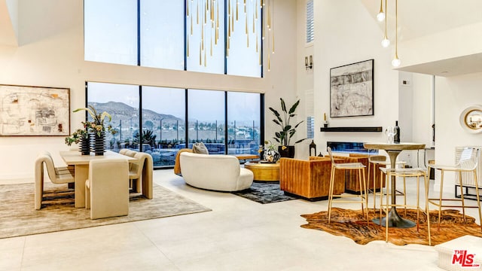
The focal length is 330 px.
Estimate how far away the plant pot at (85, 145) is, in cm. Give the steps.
Edges: (84, 135), (84, 155)
Actual span ≈ 34.0 cm
Span in pixels = 155 - 135 = 20 px
Distance from the camera = focal length * actual span / span in pixels = 330 * 34.0 / 20 = 561.0 cm
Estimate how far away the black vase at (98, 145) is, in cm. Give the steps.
Edges: (97, 132), (97, 155)
Actual span ≈ 37.6 cm
Span in pixels = 155 - 132 = 23 px
Distance from the camera = focal length * actual span / span in pixels = 330 * 37.6 / 23 = 539.5 cm
